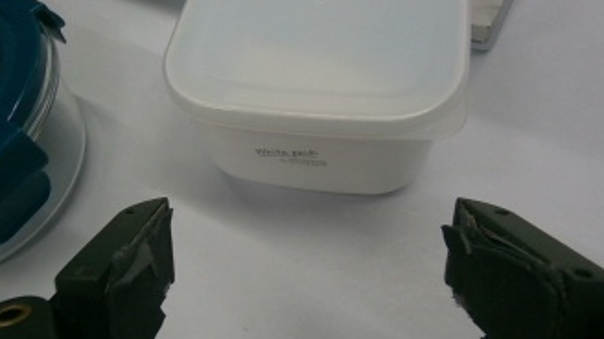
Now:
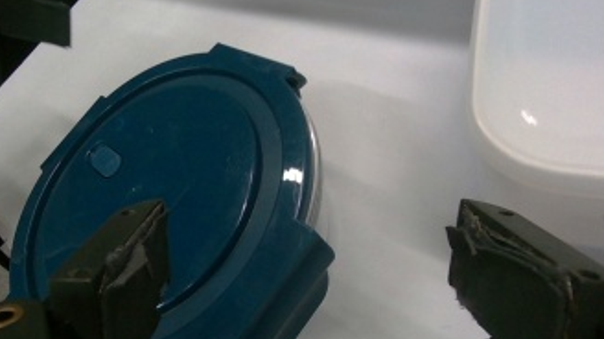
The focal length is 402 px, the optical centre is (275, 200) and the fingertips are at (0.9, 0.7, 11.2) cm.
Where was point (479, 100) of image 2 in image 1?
[172, 56]
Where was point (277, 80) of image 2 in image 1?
[26, 11]
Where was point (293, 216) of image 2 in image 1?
[6, 118]
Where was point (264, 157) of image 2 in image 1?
out of view
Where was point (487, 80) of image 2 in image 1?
[182, 41]
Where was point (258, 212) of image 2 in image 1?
out of view
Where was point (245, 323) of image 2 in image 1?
out of view
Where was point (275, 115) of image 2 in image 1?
[16, 40]
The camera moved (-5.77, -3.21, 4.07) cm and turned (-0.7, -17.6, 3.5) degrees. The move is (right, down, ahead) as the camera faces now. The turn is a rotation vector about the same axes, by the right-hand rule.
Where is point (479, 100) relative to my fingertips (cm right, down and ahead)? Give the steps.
In image 1: (172, 56)
Lens distortion: small
Corrected for the turn = (172, 56) rotated by (0.7, 17.6, -3.5) degrees = (289, 58)
Parallax in x = 289 - 479 = -190 px
Pixels from centre = 289 - 275 = 14 px
Depth = (focal length * move right - pixels from centre * move ahead) / parallax = (402 * (-5.77) - 14 * 4.07) / (-190) = (-2319.54 - 56.98) / (-190) = -2376.52 / (-190) = 12.5 cm
Right of the camera = (x - centre x) * depth / focal length = (479 - 275) * 12.5 / 402 = 6.3 cm
Down from the camera = (y - centre y) * depth / focal length = (100 - 200) * 12.5 / 402 = -3.1 cm
From the fingertips = (right, down, depth) - fingertips = (6.3, -3.1, 12.5) - (0.9, 0.7, 11.2) = (5.4, -3.8, 1.3) cm
Would closing now pinch that exact spot? no
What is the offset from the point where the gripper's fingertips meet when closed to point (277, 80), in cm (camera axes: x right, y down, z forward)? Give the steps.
In image 1: (26, 11)
Lens distortion: small
Corrected for the turn = (26, 11) rotated by (0.7, 17.6, -3.5) degrees = (163, 40)
Parallax in x = 163 - 277 = -114 px
Pixels from centre = 163 - 275 = -112 px
Depth = (focal length * move right - pixels from centre * move ahead) / parallax = (402 * (-5.77) - (-112) * 4.07) / (-114) = (-2319.54 - (-455.84)) / (-114) = -1863.7 / (-114) = 16.3 cm
Right of the camera = (x - centre x) * depth / focal length = (277 - 275) * 16.3 / 402 = 0.1 cm
Down from the camera = (y - centre y) * depth / focal length = (80 - 200) * 16.3 / 402 = -4.9 cm
From the fingertips = (right, down, depth) - fingertips = (0.1, -4.9, 16.3) - (0.9, 0.7, 11.2) = (-0.8, -5.6, 5.1) cm
Would closing now pinch that exact spot? no
